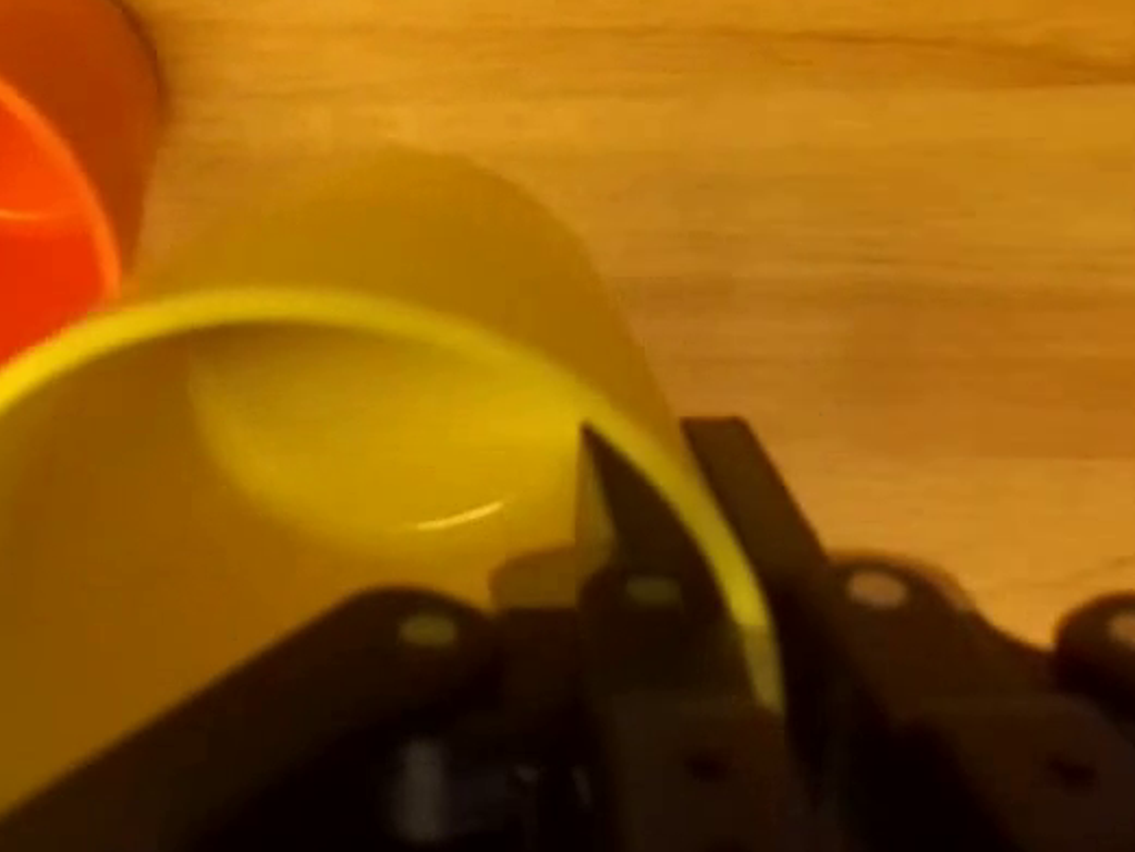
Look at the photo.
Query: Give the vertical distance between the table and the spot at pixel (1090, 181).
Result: Relative to the table, the height of the spot at pixel (1090, 181) is 0 millimetres.
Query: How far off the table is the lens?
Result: The camera is 280 millimetres above the table.
